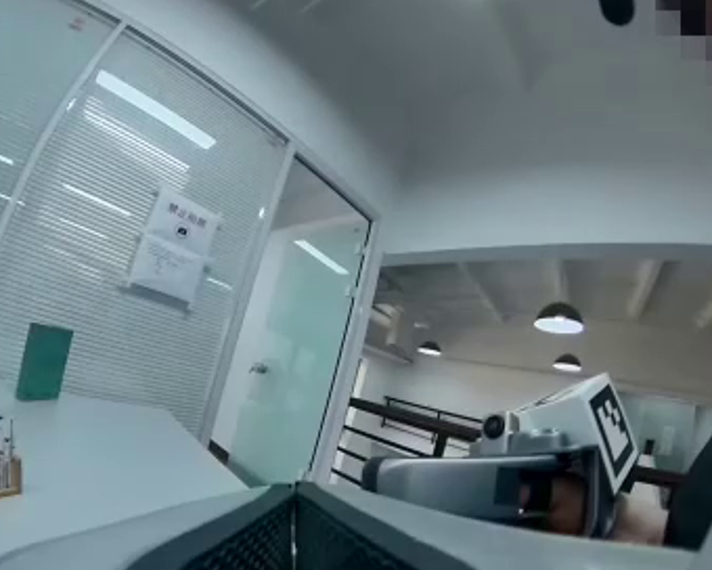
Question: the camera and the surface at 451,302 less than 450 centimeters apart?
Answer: Nope

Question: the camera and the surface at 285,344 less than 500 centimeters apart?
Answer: Yep

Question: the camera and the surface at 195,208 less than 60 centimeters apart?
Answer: Nope

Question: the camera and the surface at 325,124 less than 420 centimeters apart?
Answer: Yep

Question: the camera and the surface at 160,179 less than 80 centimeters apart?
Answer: Nope

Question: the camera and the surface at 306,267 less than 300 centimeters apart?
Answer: Yep

